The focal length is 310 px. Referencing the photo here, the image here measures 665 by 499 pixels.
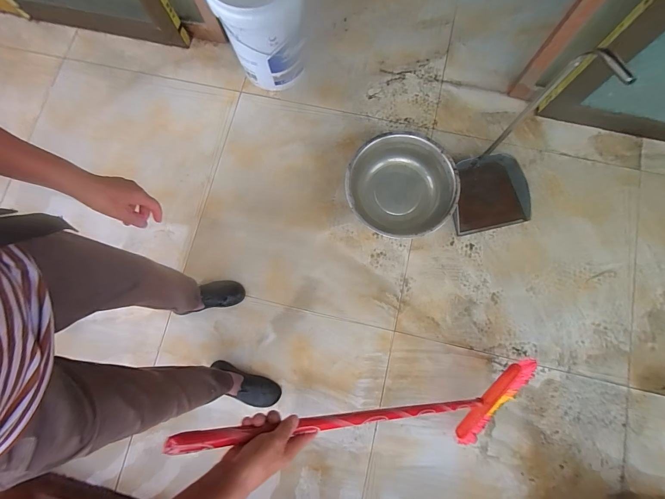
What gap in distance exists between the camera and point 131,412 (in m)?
0.55

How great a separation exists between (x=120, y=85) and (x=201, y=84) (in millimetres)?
346

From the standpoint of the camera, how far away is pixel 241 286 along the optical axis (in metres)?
1.07

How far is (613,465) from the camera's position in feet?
3.15

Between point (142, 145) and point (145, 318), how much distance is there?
68.8 centimetres

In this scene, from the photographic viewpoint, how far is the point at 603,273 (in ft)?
3.56

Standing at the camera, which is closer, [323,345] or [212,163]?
[323,345]

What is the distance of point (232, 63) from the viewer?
123.1 cm

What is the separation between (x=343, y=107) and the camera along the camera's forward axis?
1.19 m

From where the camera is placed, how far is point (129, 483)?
3.474 ft

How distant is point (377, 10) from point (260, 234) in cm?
107.9

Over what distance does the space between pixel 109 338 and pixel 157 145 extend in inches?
28.76

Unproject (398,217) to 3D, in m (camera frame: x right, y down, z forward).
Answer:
(0.233, -0.112, 1.091)

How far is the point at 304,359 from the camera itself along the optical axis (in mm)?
1042

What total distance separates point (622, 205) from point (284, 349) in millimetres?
1335

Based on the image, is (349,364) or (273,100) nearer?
(349,364)

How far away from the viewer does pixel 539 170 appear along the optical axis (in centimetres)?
116.2

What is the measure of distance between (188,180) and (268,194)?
0.31 m

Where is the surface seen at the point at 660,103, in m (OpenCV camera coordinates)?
(1.105, -0.493, 1.039)

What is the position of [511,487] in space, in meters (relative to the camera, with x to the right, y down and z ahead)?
(0.548, 0.730, 0.945)
